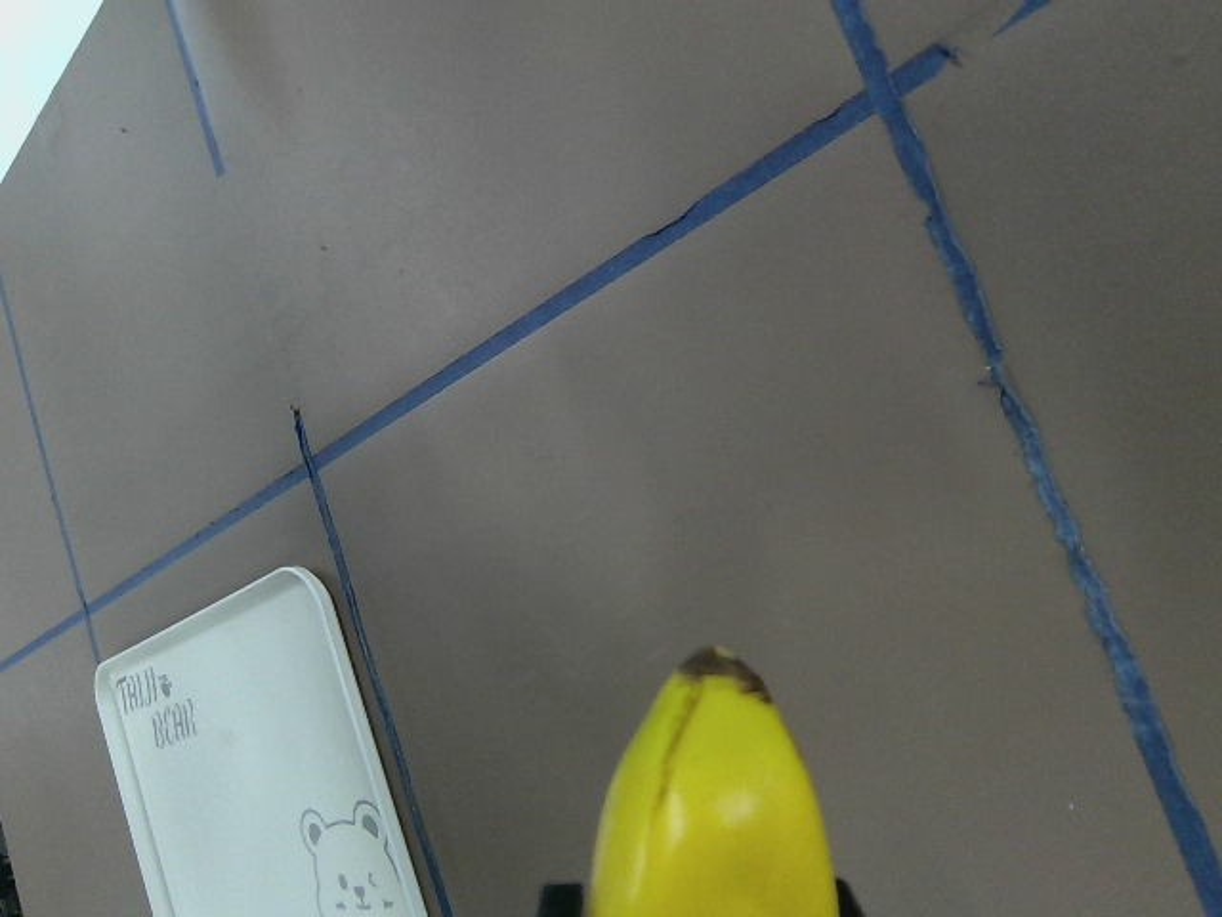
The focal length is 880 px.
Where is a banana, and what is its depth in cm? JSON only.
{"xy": [711, 826], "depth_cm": 12.3}
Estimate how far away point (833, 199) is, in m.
0.332
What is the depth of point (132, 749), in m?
0.764
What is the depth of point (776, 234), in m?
0.347
